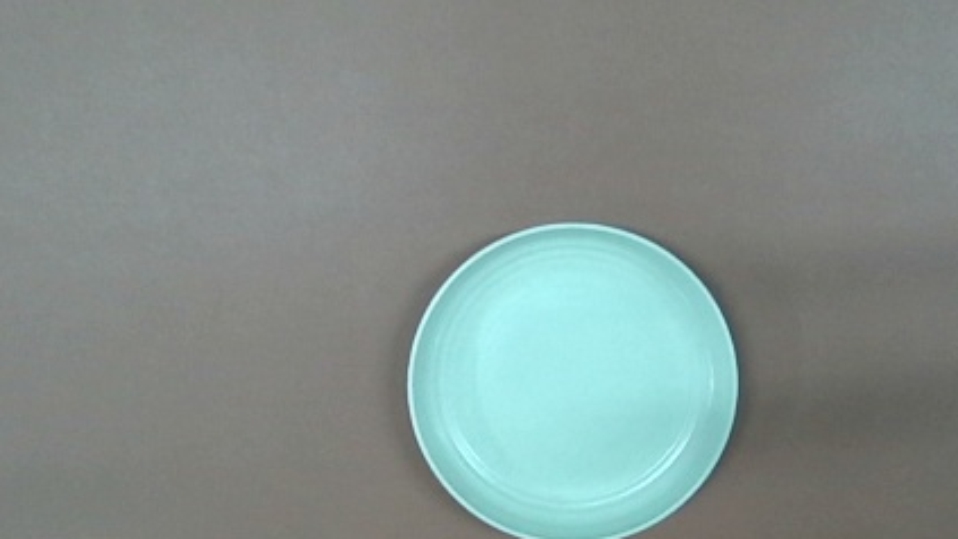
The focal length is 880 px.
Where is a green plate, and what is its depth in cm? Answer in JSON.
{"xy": [571, 365], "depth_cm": 55.1}
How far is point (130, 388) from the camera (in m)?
0.552
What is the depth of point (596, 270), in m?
0.540
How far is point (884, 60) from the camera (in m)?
0.526
